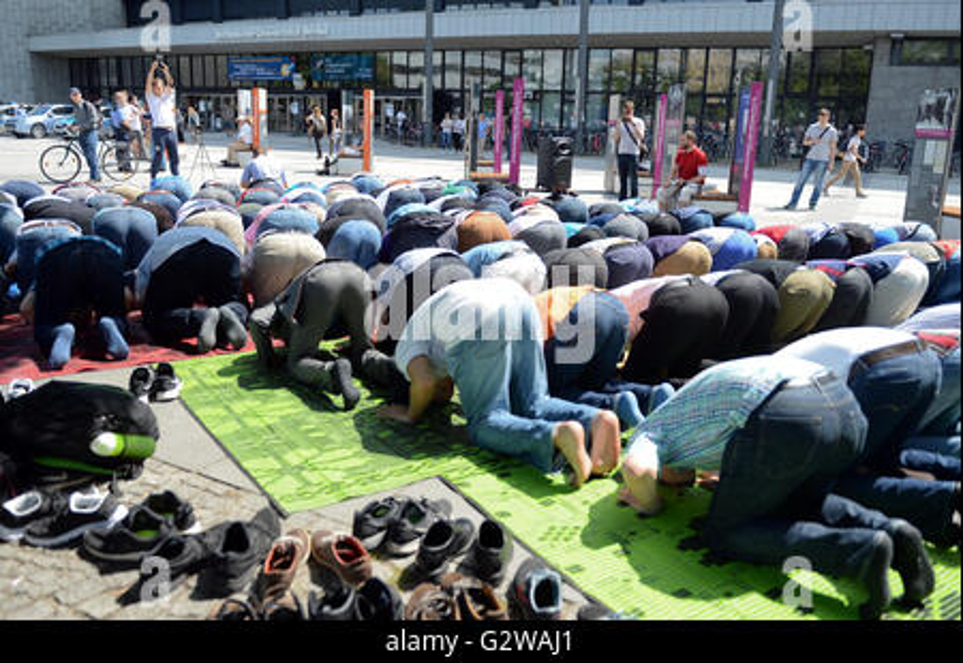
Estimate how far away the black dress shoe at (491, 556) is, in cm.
316.0
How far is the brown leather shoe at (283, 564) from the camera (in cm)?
308.6
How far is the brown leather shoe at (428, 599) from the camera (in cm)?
278.0
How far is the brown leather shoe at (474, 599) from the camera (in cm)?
279.7
